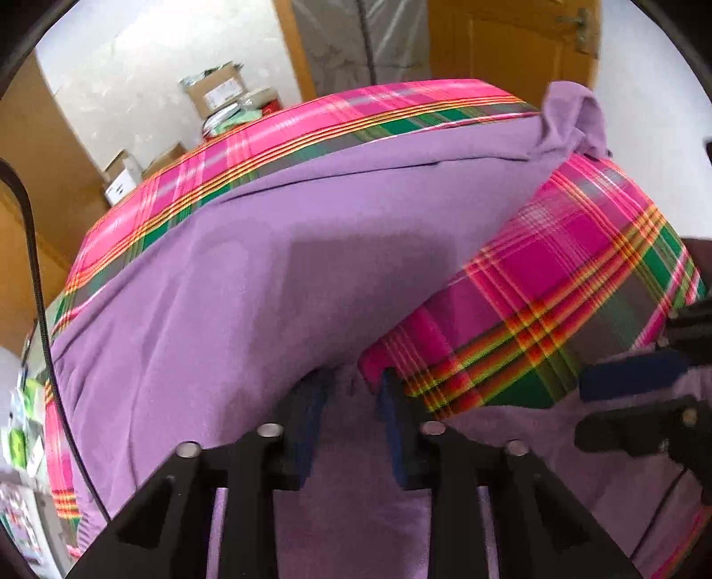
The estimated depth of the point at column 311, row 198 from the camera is 7.5 inches.
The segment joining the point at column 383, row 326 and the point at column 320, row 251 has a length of 2.4 inches.
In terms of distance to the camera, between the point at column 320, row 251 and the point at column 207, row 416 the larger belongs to the point at column 320, row 251.
